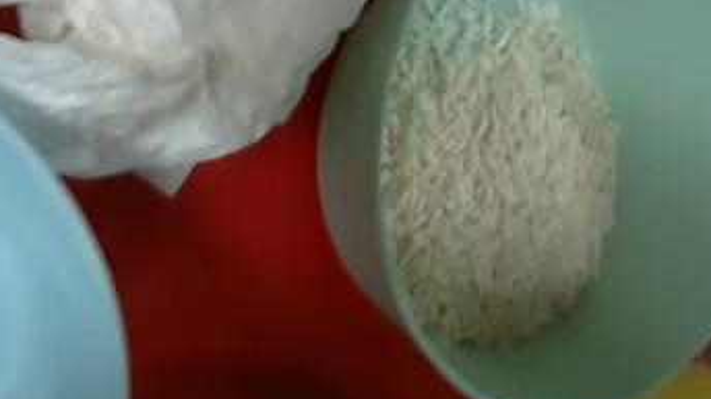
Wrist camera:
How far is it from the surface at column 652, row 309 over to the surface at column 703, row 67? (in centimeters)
That's roughly 6.3 cm.
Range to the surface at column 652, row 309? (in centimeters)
Close to 19.4 cm.
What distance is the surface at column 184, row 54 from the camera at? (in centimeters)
It's 12.7 cm away.
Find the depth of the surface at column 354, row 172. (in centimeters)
13.6 cm.
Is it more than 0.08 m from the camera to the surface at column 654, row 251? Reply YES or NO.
YES.
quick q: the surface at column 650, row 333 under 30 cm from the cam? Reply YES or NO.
YES.
